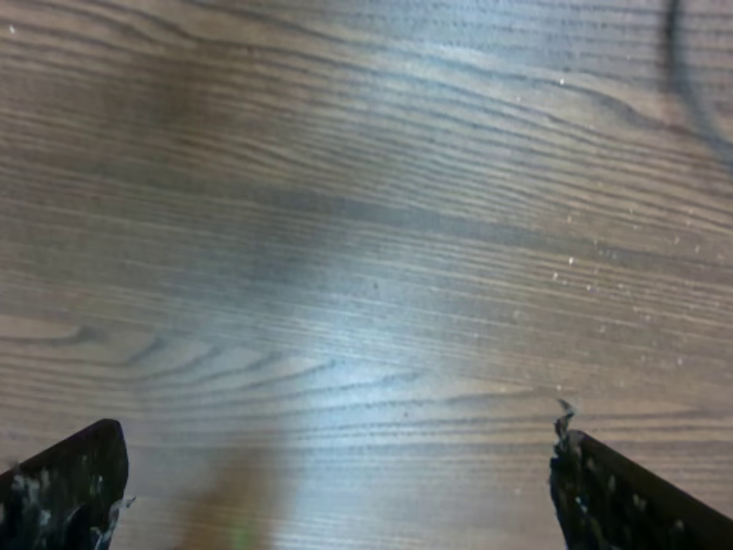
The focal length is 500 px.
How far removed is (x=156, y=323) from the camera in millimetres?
257

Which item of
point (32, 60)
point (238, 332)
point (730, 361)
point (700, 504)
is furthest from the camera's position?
point (730, 361)

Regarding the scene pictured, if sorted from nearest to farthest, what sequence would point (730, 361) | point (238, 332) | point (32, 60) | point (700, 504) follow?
point (700, 504), point (32, 60), point (238, 332), point (730, 361)

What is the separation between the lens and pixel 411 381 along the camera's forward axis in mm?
282

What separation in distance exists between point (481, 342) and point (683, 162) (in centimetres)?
13.0

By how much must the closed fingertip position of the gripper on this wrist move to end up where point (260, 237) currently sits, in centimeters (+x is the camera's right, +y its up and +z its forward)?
(-4.7, 5.2, 14.6)

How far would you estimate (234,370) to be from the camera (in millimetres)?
272

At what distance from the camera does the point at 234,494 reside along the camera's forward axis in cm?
31.2

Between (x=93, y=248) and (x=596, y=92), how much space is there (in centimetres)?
24.5

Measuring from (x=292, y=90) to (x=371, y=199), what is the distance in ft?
0.198

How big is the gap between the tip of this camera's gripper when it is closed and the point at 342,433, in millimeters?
209

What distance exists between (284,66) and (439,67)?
2.60 inches

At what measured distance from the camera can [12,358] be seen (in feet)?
0.855

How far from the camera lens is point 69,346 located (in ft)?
0.851

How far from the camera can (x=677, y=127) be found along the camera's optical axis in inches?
9.10

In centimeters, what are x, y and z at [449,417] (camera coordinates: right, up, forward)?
(4.9, -8.4, 29.5)

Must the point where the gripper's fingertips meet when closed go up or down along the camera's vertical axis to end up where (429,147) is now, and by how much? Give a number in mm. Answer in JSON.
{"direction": "up", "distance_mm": 92}

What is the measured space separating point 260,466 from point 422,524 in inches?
4.65

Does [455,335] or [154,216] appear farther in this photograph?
[455,335]

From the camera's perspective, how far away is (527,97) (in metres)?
0.221

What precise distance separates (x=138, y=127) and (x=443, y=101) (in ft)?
0.445

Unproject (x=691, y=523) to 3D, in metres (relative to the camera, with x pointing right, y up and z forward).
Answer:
(0.040, -0.031, 0.062)

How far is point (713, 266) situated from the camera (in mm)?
263

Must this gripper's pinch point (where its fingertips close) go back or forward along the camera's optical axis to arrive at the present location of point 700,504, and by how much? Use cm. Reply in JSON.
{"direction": "back", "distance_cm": 2.8}

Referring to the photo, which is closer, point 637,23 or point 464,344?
point 637,23

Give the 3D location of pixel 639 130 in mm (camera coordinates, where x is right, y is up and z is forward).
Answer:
(125, 66, 231)

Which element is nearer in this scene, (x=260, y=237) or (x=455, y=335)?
(x=260, y=237)
